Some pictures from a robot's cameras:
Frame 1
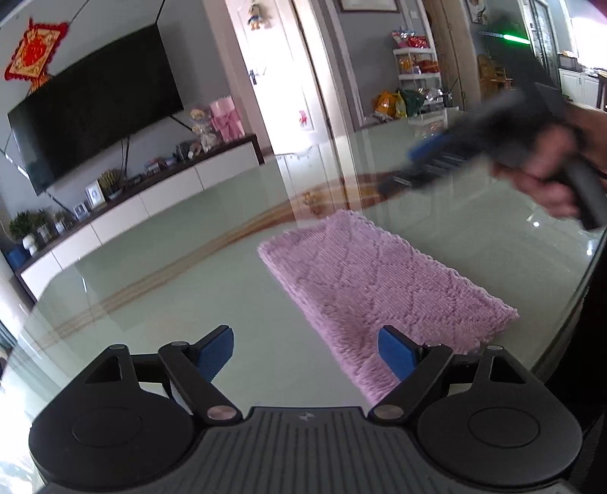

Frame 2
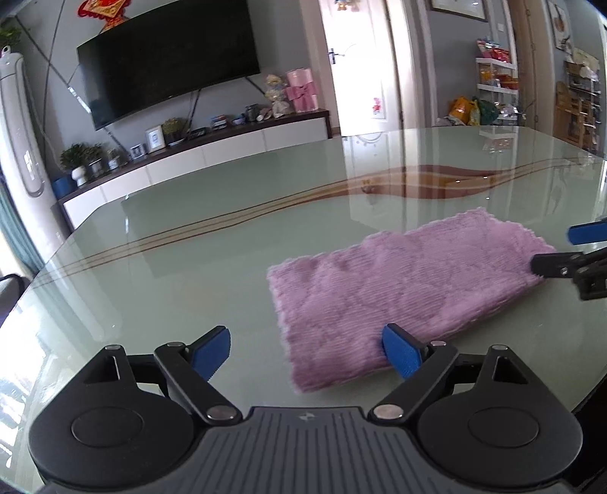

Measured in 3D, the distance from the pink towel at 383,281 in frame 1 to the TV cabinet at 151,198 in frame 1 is 5.3 feet.
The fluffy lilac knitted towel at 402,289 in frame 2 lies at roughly 0.6 feet from the camera.
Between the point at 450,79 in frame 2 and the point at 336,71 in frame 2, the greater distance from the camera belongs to the point at 336,71 in frame 2.
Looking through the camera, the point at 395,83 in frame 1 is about 6.7 feet away.
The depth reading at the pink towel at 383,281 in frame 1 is 0.7 feet.
